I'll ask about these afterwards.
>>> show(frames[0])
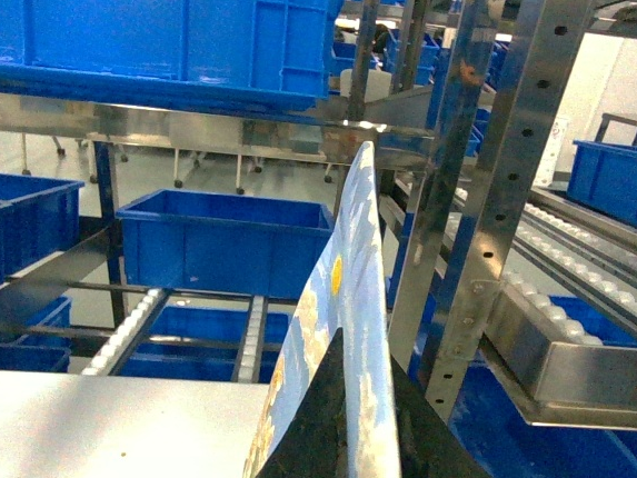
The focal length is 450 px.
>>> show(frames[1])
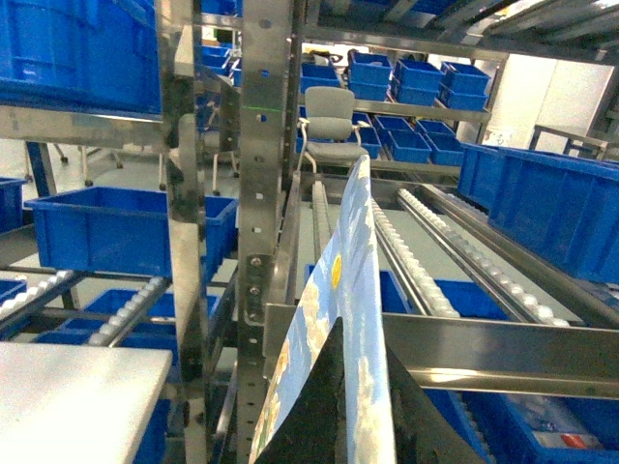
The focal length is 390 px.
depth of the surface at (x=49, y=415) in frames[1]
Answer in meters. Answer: 0.465 m.
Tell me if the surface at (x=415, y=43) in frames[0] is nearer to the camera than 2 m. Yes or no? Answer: Yes.
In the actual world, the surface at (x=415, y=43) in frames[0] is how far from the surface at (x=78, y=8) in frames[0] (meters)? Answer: 0.788 m.
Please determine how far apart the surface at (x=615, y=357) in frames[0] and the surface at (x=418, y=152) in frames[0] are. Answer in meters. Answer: 0.289 m.
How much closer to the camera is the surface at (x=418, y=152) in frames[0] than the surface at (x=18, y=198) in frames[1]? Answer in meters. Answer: 0.750 m.
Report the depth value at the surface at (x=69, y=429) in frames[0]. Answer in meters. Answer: 0.489 m.
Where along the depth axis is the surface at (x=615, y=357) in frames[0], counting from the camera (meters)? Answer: 0.450 m.
